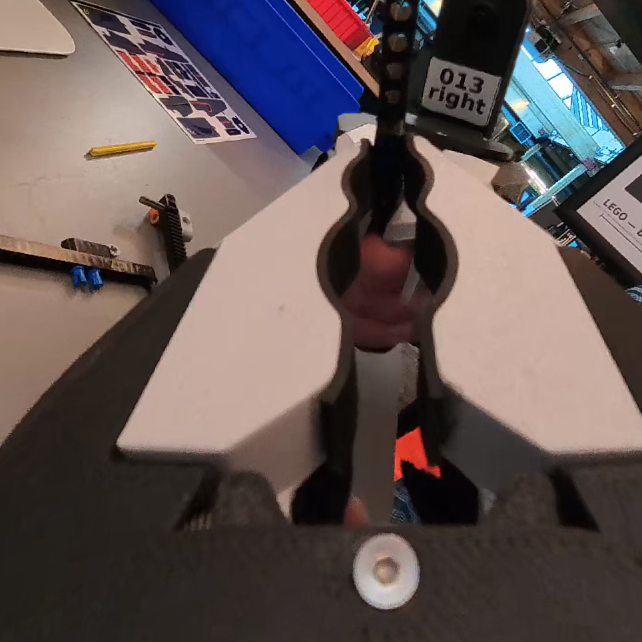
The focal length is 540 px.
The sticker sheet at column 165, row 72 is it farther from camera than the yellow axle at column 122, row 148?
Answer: Yes.
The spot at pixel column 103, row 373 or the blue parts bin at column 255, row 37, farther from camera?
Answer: blue parts bin at column 255, row 37
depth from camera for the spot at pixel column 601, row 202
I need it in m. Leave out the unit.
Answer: 0.71
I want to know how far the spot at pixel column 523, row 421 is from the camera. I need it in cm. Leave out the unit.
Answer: 7
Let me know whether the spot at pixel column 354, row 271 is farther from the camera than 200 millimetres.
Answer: No.
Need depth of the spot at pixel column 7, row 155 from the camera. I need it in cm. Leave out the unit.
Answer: 27
